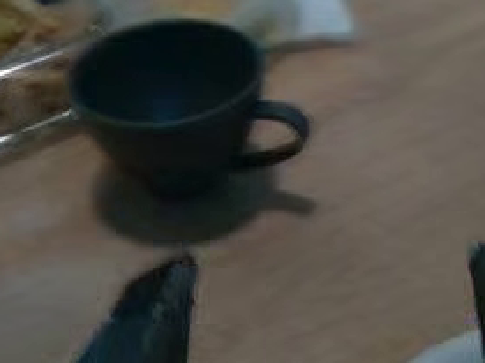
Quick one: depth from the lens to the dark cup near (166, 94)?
39.6 centimeters.
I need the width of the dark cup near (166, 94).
9.2 centimeters.
